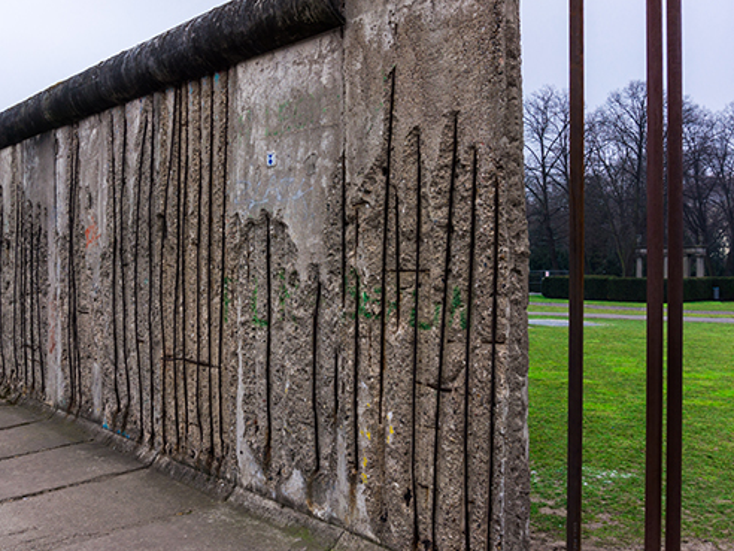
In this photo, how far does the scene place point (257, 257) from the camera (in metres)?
3.41

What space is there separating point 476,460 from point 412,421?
11.8 inches

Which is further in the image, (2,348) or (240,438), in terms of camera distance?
(2,348)

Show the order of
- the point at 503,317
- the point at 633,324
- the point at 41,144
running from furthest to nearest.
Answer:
the point at 633,324 > the point at 41,144 > the point at 503,317

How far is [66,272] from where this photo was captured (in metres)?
5.04

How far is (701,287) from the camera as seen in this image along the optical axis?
28687 millimetres

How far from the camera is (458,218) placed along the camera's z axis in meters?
2.55

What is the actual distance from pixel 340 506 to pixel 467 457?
0.71 meters

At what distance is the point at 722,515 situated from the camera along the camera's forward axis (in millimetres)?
3553

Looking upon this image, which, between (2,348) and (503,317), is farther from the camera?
(2,348)

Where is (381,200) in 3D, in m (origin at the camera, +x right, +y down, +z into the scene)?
(0.05, -0.28, 2.81)

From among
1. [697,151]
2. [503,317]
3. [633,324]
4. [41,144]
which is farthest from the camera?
[697,151]

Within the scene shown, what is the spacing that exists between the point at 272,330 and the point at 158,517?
3.27 feet

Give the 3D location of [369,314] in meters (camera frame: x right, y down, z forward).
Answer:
(0.01, 0.15, 2.85)

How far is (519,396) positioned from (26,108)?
4516 mm

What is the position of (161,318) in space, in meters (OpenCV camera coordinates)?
(-1.14, 0.24, 4.07)

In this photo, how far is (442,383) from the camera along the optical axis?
2.61 metres

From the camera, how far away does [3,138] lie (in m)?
5.86

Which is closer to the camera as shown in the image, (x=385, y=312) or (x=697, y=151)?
(x=385, y=312)

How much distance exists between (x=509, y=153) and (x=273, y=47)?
4.68 feet

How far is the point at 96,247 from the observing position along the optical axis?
4.69m

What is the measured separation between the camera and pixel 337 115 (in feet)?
9.94

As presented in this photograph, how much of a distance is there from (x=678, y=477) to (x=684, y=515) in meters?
1.77
